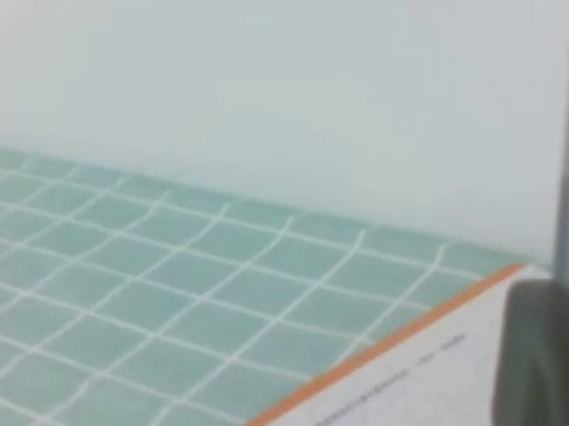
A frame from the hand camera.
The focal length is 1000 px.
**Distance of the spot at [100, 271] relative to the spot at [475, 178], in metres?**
Estimated: 0.215 metres.

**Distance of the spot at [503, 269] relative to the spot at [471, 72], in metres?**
Estimated: 0.099 metres.

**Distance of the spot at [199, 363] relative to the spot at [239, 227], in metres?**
Estimated: 0.139 metres.

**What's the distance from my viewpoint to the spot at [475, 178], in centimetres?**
Its depth is about 53.6 centimetres.

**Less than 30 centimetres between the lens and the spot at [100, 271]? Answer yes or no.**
no

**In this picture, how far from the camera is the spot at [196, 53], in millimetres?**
I'd estimate 594 millimetres.

